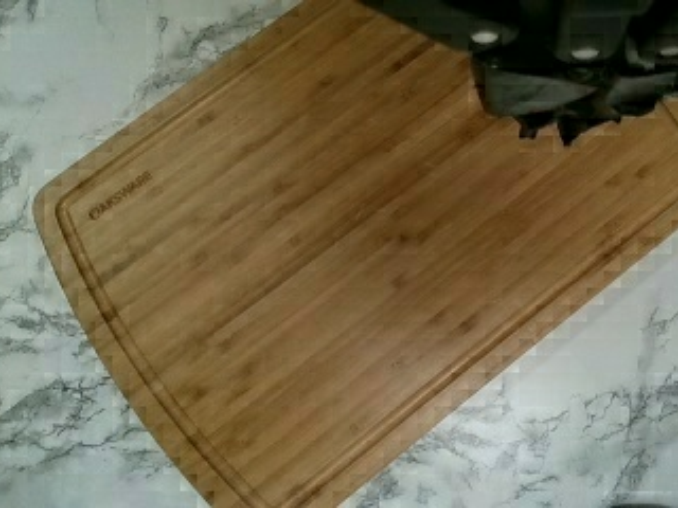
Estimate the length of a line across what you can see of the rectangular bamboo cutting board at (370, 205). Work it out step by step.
Physical size ≈ 29.7 cm
Edge pixels: (242, 44), (501, 371)
Size in pixels = √((501 − 242)² + (371 − 44)²) = 417 px
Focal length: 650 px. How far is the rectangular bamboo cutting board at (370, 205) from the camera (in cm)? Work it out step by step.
Depth = focal length × physical size / size in pixels = 650 × 29.7 / 417 = 46.3 cm
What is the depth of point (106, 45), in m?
0.48
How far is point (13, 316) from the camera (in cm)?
44.8
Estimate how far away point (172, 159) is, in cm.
46.0
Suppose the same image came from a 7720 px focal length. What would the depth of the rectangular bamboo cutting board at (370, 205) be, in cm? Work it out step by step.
Depth = focal length × physical size / size in pixels = 7720 × 29.7 / 417 = 549.8 cm
